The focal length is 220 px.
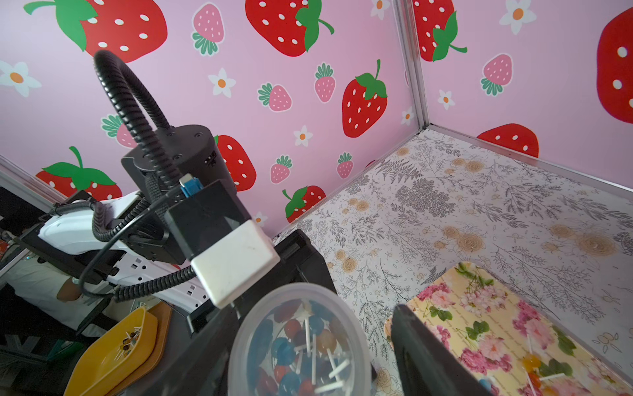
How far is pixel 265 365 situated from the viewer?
9.4 centimetres

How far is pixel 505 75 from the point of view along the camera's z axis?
19.74 inches

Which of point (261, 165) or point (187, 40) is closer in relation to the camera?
point (187, 40)

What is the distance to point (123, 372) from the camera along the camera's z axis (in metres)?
0.62

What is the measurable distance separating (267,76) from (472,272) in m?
0.64

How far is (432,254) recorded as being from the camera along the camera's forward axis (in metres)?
0.48

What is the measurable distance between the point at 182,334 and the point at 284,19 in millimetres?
865

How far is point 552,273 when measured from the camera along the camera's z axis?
373 mm

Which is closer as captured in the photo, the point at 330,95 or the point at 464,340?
the point at 464,340

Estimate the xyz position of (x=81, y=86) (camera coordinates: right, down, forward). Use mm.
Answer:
(-506, -220, 483)

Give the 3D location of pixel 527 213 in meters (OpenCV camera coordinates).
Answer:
(0.439, 0.036, 0.450)

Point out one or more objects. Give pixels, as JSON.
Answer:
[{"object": "candies", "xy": [301, 346]}]

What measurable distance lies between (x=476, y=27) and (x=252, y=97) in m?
0.55

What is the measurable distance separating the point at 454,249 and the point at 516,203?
16.3 cm

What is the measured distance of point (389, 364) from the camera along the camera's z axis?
0.39m

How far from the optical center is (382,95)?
736 millimetres

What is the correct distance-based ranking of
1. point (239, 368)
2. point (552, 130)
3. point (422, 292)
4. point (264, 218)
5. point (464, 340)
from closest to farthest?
1. point (239, 368)
2. point (464, 340)
3. point (422, 292)
4. point (552, 130)
5. point (264, 218)

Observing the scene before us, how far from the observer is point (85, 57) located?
18.29 inches
